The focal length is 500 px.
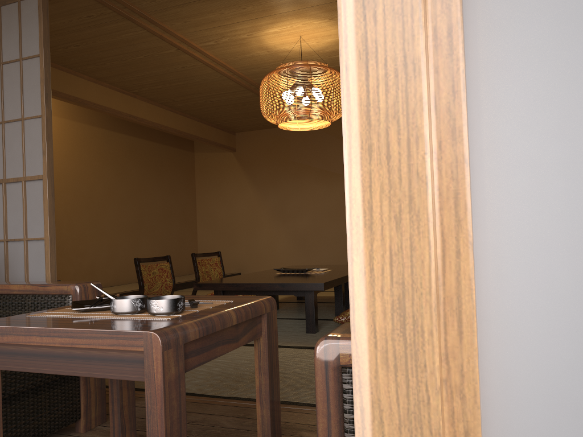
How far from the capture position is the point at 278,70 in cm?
431

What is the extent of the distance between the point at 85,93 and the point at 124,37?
122cm

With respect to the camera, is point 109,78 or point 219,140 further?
point 219,140

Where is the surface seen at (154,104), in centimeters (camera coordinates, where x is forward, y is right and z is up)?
(658, -178, 162)

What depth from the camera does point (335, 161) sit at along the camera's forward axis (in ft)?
26.4

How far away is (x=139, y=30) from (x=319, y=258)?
471 cm

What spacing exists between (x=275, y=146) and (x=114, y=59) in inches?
147

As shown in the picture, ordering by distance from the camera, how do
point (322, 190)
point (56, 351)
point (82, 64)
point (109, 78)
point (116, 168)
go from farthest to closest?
point (322, 190)
point (116, 168)
point (109, 78)
point (82, 64)
point (56, 351)

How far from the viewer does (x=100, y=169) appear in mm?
6773

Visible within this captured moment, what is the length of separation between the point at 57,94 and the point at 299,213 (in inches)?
165

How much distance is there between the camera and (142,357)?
3.17ft

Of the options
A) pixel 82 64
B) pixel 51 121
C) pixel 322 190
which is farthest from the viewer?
pixel 322 190

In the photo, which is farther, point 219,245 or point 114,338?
point 219,245

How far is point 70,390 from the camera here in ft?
5.71

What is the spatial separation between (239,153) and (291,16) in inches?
180

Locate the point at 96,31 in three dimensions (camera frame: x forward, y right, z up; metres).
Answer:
(4.33, -1.67, 1.70)

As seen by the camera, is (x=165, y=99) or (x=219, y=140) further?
(x=219, y=140)

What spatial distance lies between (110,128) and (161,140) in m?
1.19

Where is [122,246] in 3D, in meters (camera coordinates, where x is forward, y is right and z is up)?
(7.12, -2.38, -0.26)

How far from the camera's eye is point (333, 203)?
8056 mm

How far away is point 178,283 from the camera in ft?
22.9

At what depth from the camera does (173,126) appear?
6973 millimetres

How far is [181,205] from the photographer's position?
8542 millimetres
